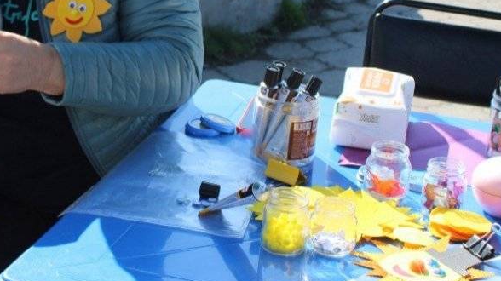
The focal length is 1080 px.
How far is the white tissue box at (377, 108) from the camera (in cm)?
226.6
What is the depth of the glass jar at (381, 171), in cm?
206.8
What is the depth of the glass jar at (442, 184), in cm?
202.3
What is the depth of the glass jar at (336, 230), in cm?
187.2
